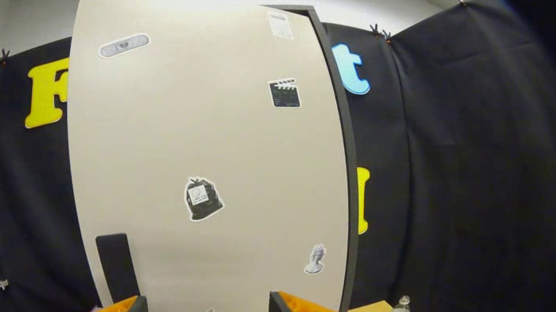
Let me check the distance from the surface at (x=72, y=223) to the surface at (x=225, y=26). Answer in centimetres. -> 77
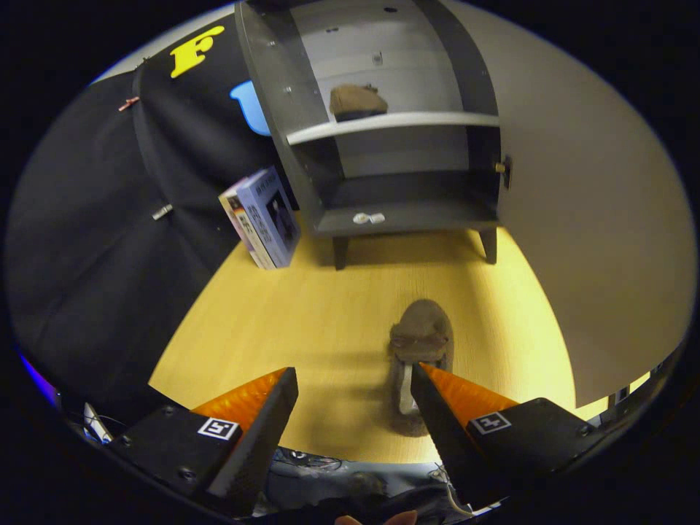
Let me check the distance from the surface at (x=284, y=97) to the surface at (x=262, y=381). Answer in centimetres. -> 45
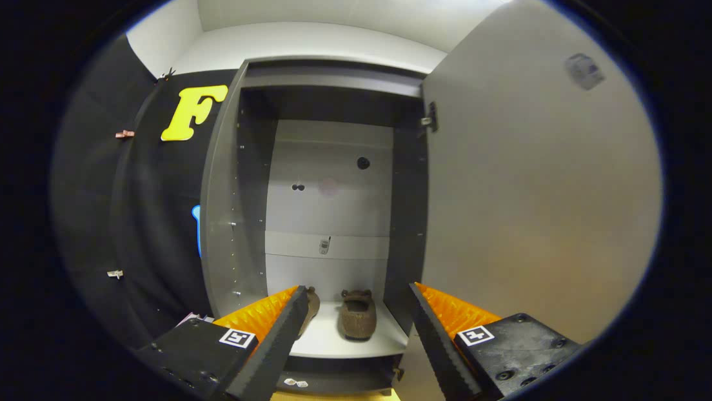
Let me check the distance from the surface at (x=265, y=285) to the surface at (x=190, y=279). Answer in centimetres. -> 33
